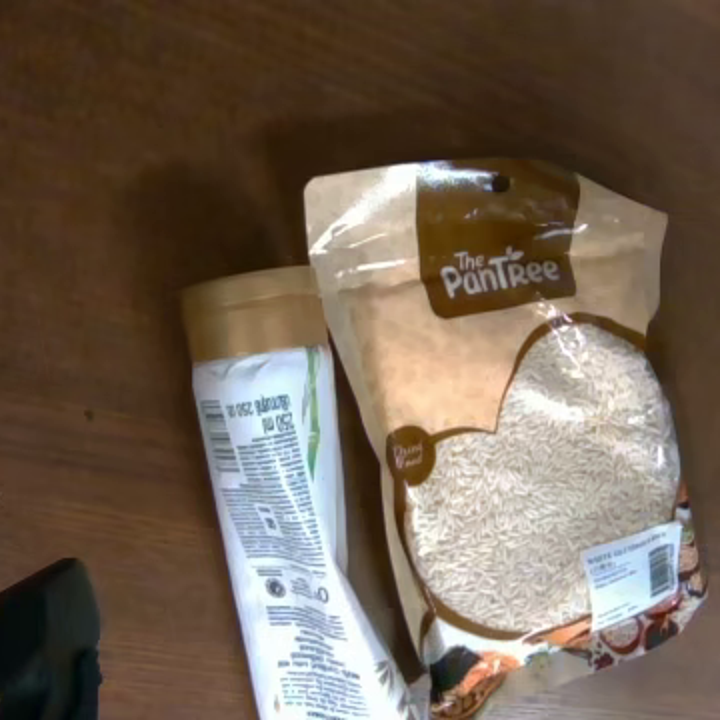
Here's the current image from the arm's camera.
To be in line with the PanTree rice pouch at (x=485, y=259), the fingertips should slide 27 millimetres to the right.
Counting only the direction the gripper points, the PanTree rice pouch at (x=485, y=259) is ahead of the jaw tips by 193 millimetres.
